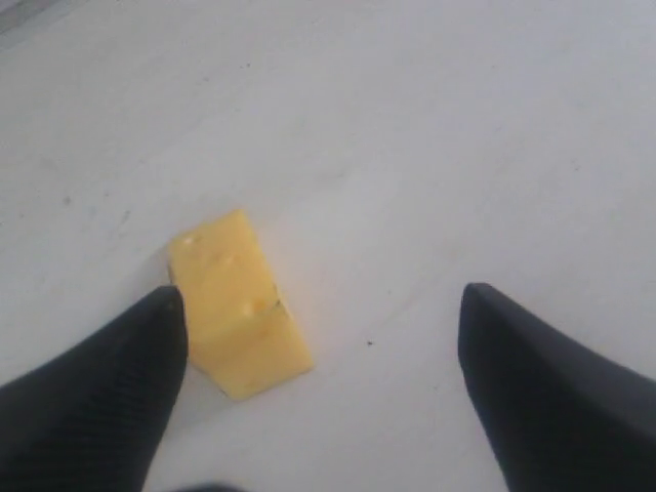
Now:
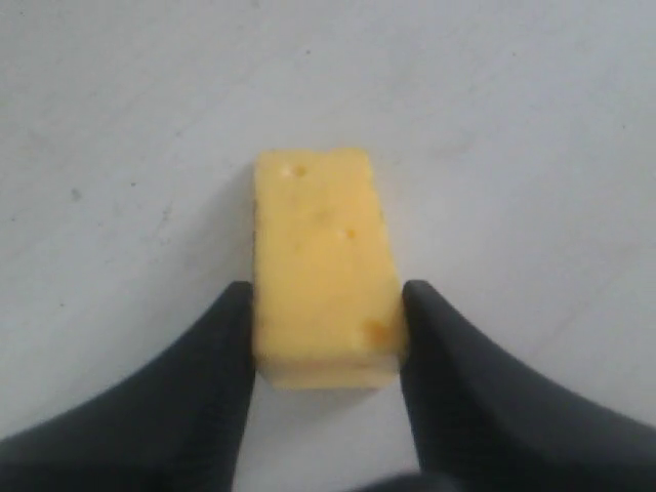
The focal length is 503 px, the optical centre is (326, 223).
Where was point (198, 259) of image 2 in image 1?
[145, 247]
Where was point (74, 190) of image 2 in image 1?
[66, 197]
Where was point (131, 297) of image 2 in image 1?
[94, 272]
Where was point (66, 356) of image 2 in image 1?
[41, 312]
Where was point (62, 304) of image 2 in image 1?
[44, 276]
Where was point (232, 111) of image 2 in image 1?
[182, 146]
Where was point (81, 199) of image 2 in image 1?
[70, 203]
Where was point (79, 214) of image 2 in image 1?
[67, 214]
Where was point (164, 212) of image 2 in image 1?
[126, 213]
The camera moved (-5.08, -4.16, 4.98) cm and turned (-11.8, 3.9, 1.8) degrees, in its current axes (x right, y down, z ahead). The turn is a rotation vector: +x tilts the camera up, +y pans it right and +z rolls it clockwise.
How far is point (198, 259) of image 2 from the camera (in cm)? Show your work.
In image 1: (145, 247)
Lens distortion: small
With the camera's turn undone = (145, 247) rotated by (11.8, -3.9, -1.8) degrees = (102, 148)
Parallax in y = 148 - 259 = -111 px
Pixels from centre = 148 - 223 = -75 px
Depth = (focal length × move down - pixels from centre × move ahead) / parallax = (503 × (-4.16) - (-75) × 4.98) / (-111) = (-2092.48 - (-373.5)) / (-111) = -1718.98 / (-111) = 15.5 cm
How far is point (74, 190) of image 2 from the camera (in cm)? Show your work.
In image 1: (66, 197)
Lens distortion: small
With the camera's turn undone = (66, 197) rotated by (11.8, -3.9, -1.8) degrees = (9, 97)
Parallax in y = 97 - 190 = -93 px
Pixels from centre = 97 - 223 = -126 px
Depth = (focal length × move down - pixels from centre × move ahead) / parallax = (503 × (-4.16) - (-126) × 4.98) / (-93) = (-2092.48 - (-627.48)) / (-93) = -1465 / (-93) = 15.8 cm
